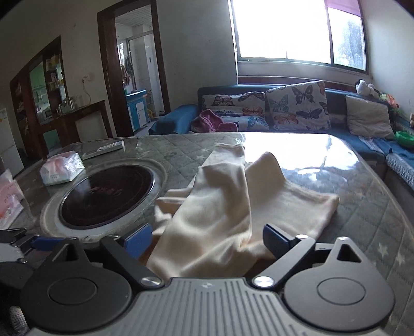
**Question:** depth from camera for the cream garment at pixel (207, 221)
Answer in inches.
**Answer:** 9.0 in

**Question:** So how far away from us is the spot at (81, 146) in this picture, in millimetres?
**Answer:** 716 mm

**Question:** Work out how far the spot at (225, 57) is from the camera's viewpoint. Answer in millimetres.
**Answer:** 1694 mm

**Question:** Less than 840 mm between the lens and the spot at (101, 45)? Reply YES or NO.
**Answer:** NO

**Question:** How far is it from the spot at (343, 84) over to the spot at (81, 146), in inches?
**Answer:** 109.8 in

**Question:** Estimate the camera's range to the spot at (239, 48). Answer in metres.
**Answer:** 2.208 m

